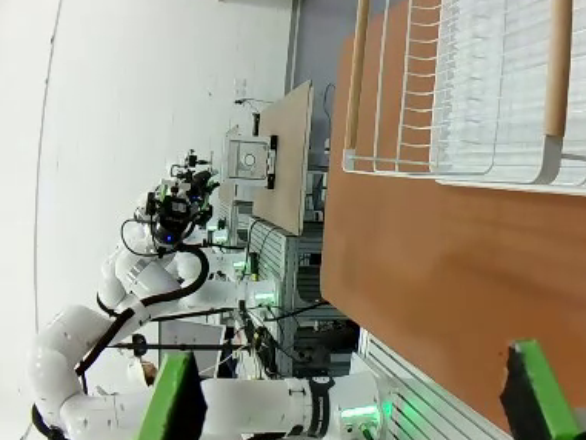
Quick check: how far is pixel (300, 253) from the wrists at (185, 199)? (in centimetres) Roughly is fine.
About 98 centimetres apart.

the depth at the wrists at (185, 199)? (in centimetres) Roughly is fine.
About 130 centimetres from the camera.

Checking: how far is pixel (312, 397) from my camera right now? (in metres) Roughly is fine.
Roughly 1.09 metres from the viewpoint.

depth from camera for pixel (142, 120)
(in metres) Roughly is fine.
5.56 metres.

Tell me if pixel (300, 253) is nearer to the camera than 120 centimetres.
No

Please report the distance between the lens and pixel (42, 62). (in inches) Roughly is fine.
About 203 inches.

